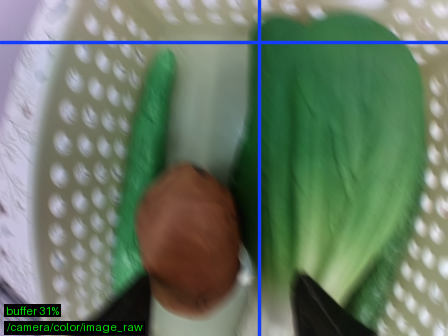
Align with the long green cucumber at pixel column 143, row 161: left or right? left
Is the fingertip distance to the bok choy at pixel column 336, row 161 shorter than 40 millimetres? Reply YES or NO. NO
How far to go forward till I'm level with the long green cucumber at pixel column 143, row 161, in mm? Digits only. 61
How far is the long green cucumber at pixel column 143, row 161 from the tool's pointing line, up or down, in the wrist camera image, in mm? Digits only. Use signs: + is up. +30
